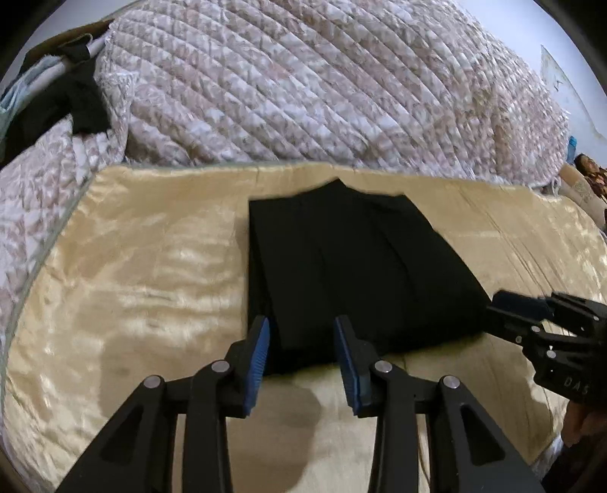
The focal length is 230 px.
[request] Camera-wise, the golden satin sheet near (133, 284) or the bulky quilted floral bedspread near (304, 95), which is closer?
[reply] The golden satin sheet is nearer.
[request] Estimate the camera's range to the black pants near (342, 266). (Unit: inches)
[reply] About 7.0 in from the camera.
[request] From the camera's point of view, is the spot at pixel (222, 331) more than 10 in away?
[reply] no
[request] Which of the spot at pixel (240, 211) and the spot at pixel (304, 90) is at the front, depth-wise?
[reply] Closer: the spot at pixel (240, 211)
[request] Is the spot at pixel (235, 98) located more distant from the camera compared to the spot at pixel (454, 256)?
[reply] yes
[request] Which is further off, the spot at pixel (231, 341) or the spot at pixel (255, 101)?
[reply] The spot at pixel (255, 101) is deeper.
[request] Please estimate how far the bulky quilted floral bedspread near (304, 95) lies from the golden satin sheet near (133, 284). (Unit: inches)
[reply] Close to 14.8 in.
